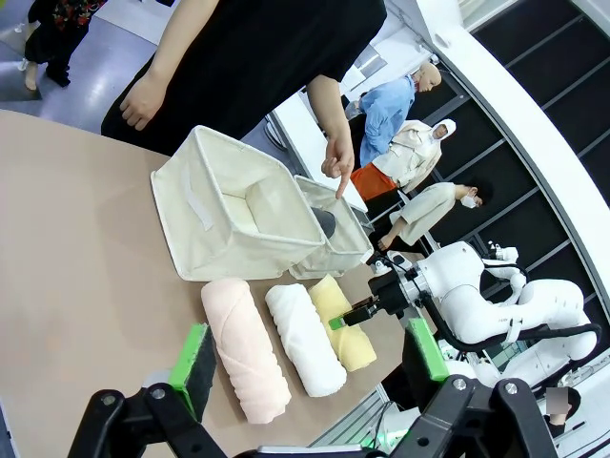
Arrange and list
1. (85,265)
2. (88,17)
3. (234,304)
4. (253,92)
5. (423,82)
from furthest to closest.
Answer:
(423,82), (88,17), (253,92), (234,304), (85,265)

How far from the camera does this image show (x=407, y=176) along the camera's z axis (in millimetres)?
2939

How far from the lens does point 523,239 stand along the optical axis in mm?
3672

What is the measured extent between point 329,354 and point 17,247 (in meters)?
0.51

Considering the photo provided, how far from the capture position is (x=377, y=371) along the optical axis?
2.766 ft

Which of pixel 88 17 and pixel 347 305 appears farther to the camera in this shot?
pixel 88 17

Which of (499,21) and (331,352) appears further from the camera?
(499,21)

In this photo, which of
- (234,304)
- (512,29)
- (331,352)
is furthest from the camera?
(512,29)

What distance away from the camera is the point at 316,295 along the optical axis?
0.74 m

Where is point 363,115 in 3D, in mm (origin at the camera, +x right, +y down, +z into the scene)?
(358, -714, 1980)

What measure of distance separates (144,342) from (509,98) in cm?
440.5

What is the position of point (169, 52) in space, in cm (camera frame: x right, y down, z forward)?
(-24.5, -33.2, 53.6)

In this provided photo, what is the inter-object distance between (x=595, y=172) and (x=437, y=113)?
2149 mm

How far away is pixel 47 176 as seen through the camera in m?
0.38

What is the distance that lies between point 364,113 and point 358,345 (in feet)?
5.21

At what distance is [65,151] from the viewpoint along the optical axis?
0.43 metres

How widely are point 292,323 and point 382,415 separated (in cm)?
64.7

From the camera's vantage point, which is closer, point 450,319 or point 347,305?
point 450,319

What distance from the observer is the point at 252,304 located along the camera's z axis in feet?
1.64

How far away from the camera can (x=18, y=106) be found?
1.06 metres

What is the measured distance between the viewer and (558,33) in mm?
2939

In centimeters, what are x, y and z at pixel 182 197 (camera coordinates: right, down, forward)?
(-19.3, -5.8, 52.5)

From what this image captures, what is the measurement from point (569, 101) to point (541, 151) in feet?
2.55
